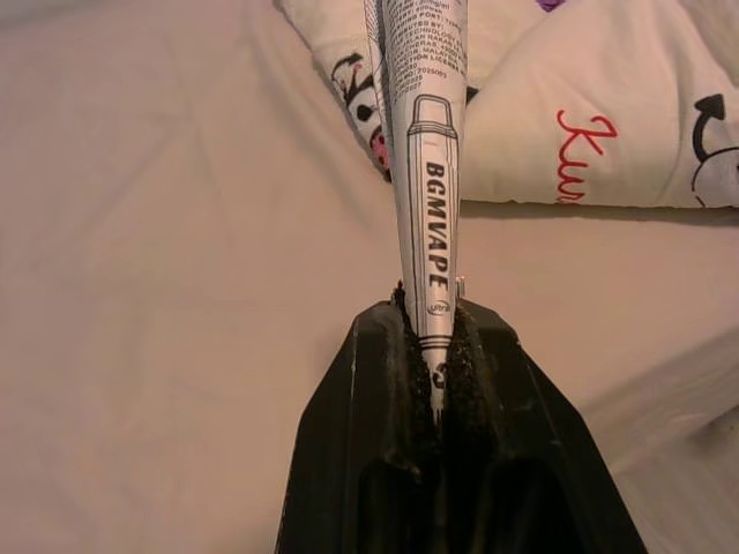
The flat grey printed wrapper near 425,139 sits 9 cm from the camera.
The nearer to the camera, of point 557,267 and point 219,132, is point 557,267.
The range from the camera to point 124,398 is 39 cm.
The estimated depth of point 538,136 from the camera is 38 cm.
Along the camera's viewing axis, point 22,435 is 39 cm out.
